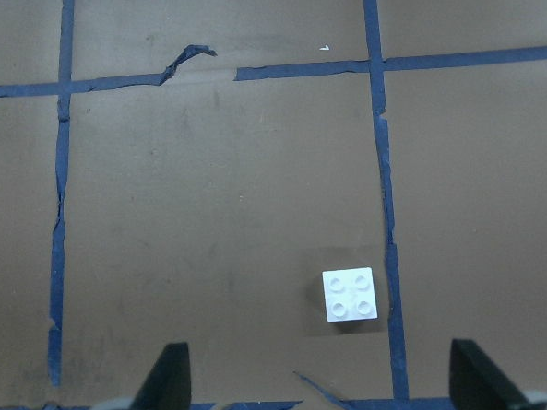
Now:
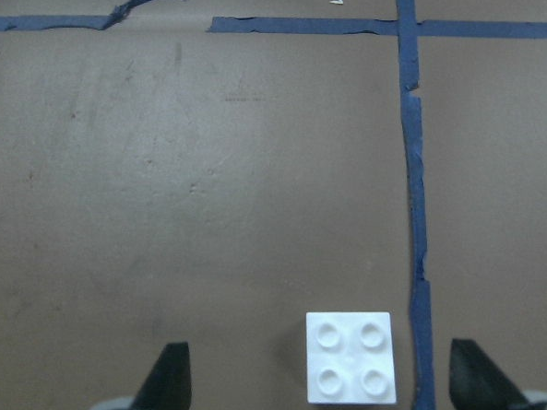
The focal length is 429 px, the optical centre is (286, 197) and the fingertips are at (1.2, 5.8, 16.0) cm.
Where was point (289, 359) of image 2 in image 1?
[313, 298]
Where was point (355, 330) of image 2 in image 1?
[352, 280]
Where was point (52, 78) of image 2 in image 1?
[131, 126]
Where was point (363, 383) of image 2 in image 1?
[358, 308]
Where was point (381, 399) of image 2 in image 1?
[368, 316]
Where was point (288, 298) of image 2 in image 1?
[309, 262]
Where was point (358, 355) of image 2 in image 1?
[354, 293]
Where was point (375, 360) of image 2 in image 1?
[364, 295]
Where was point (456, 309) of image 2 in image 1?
[413, 260]
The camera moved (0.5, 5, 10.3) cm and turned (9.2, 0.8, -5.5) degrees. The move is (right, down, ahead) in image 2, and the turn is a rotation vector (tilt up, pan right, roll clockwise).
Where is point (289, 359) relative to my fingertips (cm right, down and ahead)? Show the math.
Same point in image 1: (313, 298)
Lens distortion: small
Without the rotation = (313, 298) rotated by (-9.2, -0.8, 5.5) degrees = (295, 376)
Parallax in y = 376 - 359 = 17 px
Pixels from centre = 376 - 197 = 179 px
Depth = (focal length * move down - pixels from centre * move ahead) / parallax = (429 * 5 - 179 * 10.3) / 17 = (2145 - 1843.7) / 17 = 301.3 / 17 = 17.7 cm
Right of the camera = (x - centre x) * depth / focal length = (289 - 286) * 17.7 / 429 = 0.1 cm
Down from the camera = (y - centre y) * depth / focal length = (359 - 197) * 17.7 / 429 = 6.7 cm
Offset = (right, down, depth) - fingertips = (0.1, 6.7, 17.7) - (1.2, 5.8, 16.0) = (-1.1, 0.9, 1.7) cm
Is that point where the fingertips would close? maybe
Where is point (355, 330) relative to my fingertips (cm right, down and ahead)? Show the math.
Same point in image 1: (352, 280)
Lens distortion: small
Without the rotation = (352, 280) rotated by (-9.2, -0.8, 5.5) degrees = (337, 360)
Parallax in y = 360 - 330 = 30 px
Pixels from centre = 360 - 197 = 163 px
Depth = (focal length * move down - pixels from centre * move ahead) / parallax = (429 * 5 - 163 * 10.3) / 30 = (2145 - 1678.9) / 30 = 466.1 / 30 = 15.5 cm
Right of the camera = (x - centre x) * depth / focal length = (355 - 286) * 15.5 / 429 = 2.5 cm
Down from the camera = (y - centre y) * depth / focal length = (330 - 197) * 15.5 / 429 = 4.8 cm
Offset = (right, down, depth) - fingertips = (2.5, 4.8, 15.5) - (1.2, 5.8, 16.0) = (1.3, -1.0, -0.5) cm
Is that point where the fingertips would close? maybe
